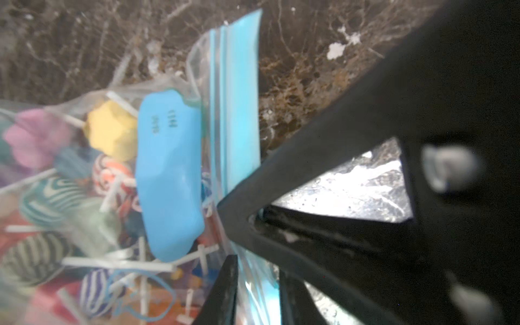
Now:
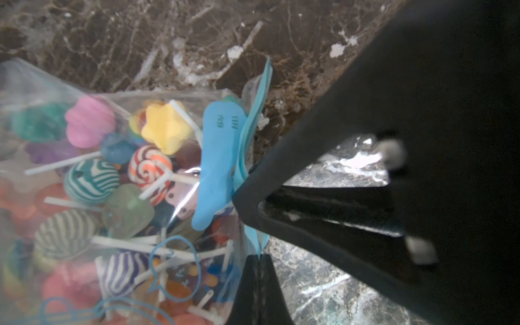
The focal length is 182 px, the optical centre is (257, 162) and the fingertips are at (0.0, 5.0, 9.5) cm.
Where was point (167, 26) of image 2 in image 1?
[140, 27]
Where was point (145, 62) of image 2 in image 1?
[118, 69]
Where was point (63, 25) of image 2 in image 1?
[25, 29]
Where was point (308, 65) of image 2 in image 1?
[301, 69]
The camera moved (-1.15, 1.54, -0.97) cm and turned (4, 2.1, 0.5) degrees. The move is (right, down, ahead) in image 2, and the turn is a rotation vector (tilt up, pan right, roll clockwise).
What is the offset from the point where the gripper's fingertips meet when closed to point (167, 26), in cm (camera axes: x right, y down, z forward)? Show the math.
Match in image 1: (140, 27)
Lens distortion: small
Without the rotation = (140, 27) rotated by (-4, -2.1, -0.5) degrees = (135, 44)
Shift in x = 135 - 167 = -32 px
Pixels from centre = 135 - 257 = -122 px
Depth = (focal length × move right - pixels from centre × move ahead) / shift = (182 × (-1.15) - (-122) × (-0.97)) / (-32) = (-209.3 - 118.34) / (-32) = -327.64 / (-32) = 10.2 cm
Right of the camera ≈ -5.0 cm
Down from the camera ≈ -7.2 cm
Offset = (right, down, depth) - fingertips = (-5.0, -7.2, 10.2) - (0.0, 5.0, 9.5) = (-5.0, -12.2, 0.7) cm
Between the fingers? no
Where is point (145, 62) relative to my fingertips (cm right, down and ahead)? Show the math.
Match in image 1: (118, 69)
Lens distortion: small
Without the rotation = (118, 69) rotated by (-4, -2.1, -0.5) degrees = (111, 83)
Shift in x = 111 - 145 = -34 px
Pixels from centre = 111 - 257 = -146 px
Depth = (focal length × move right - pixels from centre × move ahead) / shift = (182 × (-1.15) - (-146) × (-0.97)) / (-34) = (-209.3 - 141.62) / (-34) = -350.92 / (-34) = 10.3 cm
Right of the camera ≈ -6.3 cm
Down from the camera ≈ -5.3 cm
Offset = (right, down, depth) - fingertips = (-6.3, -5.3, 10.3) - (0.0, 5.0, 9.5) = (-6.3, -10.3, 0.8) cm
Between the fingers? no
